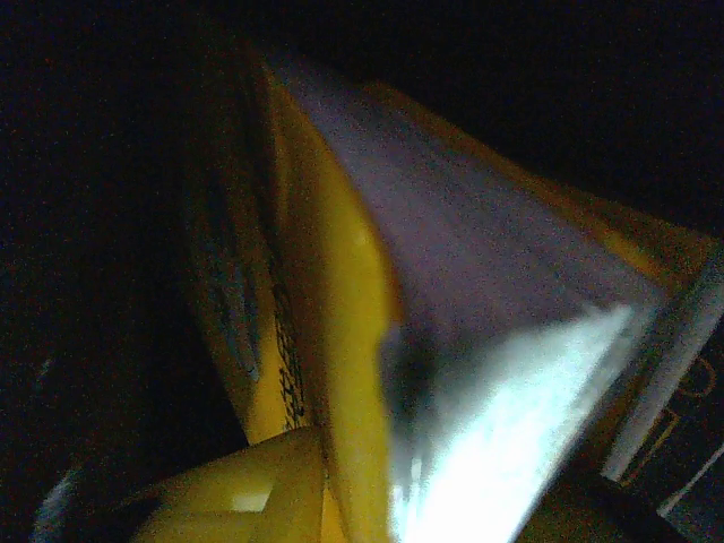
What's the distance to the spot at pixel (203, 496) from the camera position?
(A) 0.6in
(B) 1.2in
(C) 2.6in
(D) 5.6in
Answer: (C)
Please compute the straight-line distance between the yellow book at (341, 341) and the spot at pixel (235, 62).
(A) 1.3in
(B) 0.6in
(C) 2.6in
(D) 5.3in
Answer: (C)
farther from camera: the yellow book at (341, 341) or the spot at pixel (286, 427)?
(A) the yellow book at (341, 341)
(B) the spot at pixel (286, 427)
Answer: (B)
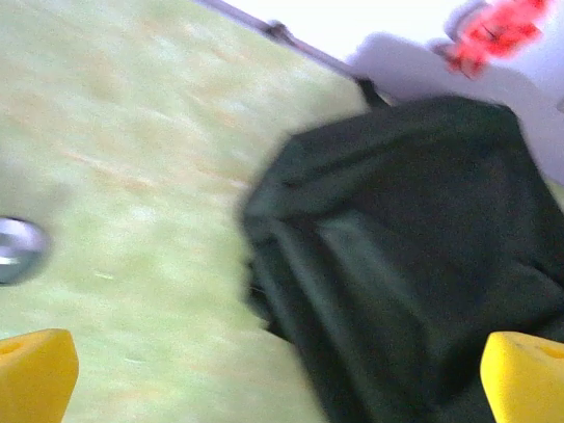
What's the distance to the backpack at (431, 262) from the camera position?
(A) 7.8in
(B) 5.2in
(C) 11.5in
(D) 3.5in
Answer: (C)
Please compute the straight-line distance between the backpack at (431, 262) and the spot at pixel (338, 126).
(A) 7.1in
(B) 4.9in
Answer: (B)
farther from camera: the spot at pixel (225, 400) or the spot at pixel (321, 40)?
(A) the spot at pixel (321, 40)
(B) the spot at pixel (225, 400)
Answer: (A)
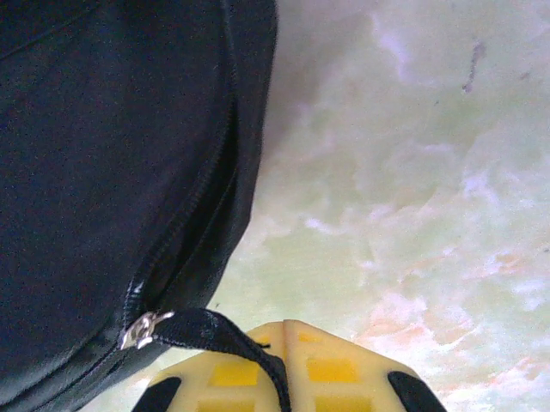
What's the distance to the spot at pixel (388, 168) from the camera position?
(A) 13.0in
(B) 6.7in
Answer: (B)
Please compute the straight-line distance between the spot at pixel (376, 337) and the spot at pixel (15, 52).
(A) 9.7in
(B) 17.9in
Answer: (A)
farther from camera: the spot at pixel (15, 52) or the spot at pixel (517, 161)?
(A) the spot at pixel (15, 52)
(B) the spot at pixel (517, 161)
Answer: (A)
